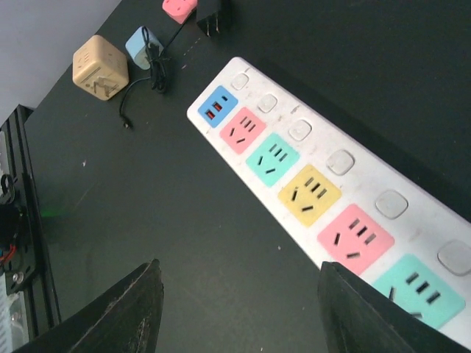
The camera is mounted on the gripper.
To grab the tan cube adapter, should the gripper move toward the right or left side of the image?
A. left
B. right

A. left

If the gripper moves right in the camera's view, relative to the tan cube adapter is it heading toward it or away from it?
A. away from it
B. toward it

A. away from it

